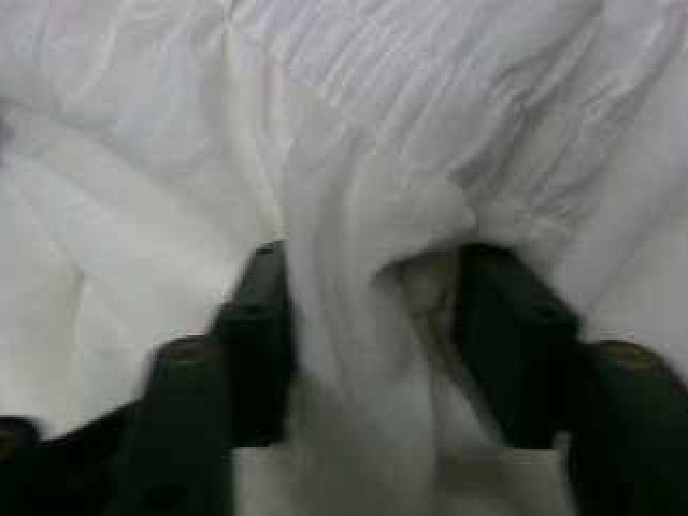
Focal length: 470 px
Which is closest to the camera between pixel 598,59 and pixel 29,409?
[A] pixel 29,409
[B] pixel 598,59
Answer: B
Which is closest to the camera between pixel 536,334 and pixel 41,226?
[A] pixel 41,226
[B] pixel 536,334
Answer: B
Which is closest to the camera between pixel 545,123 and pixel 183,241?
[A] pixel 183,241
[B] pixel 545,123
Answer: B
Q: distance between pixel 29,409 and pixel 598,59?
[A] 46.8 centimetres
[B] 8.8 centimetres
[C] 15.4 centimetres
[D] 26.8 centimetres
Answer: C
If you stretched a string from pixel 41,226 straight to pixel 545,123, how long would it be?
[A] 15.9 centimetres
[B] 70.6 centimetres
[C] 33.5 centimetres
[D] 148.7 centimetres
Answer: A
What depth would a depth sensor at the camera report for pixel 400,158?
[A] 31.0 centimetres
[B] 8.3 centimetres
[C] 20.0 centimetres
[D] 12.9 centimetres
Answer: B
